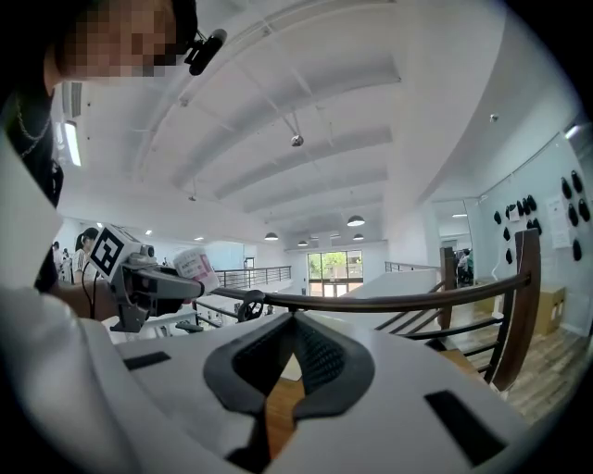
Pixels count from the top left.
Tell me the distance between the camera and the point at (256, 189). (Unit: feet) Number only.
14.3
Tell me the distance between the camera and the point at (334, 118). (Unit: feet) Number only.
6.6
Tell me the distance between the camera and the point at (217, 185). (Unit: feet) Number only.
13.1
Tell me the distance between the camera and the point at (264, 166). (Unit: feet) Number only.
11.1
